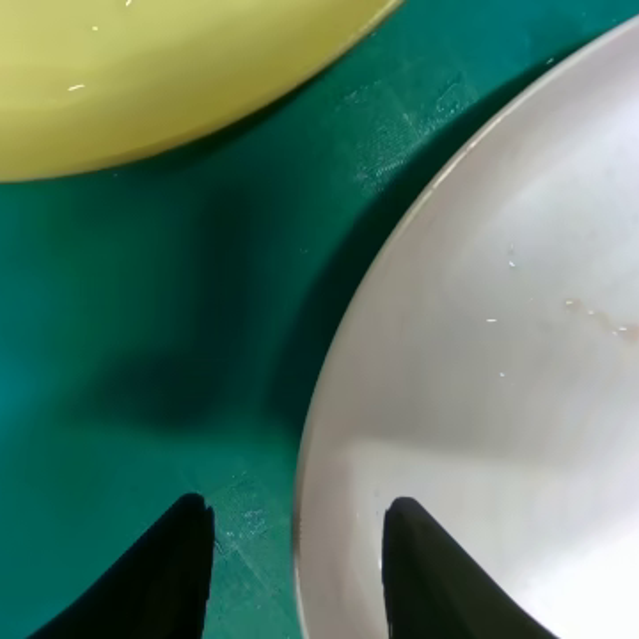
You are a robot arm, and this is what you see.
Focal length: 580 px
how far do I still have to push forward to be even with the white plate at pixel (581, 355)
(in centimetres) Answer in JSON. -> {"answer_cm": 2.5}
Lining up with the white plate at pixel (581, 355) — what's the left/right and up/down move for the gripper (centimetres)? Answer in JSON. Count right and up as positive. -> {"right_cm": 5.5, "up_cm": 1.8}
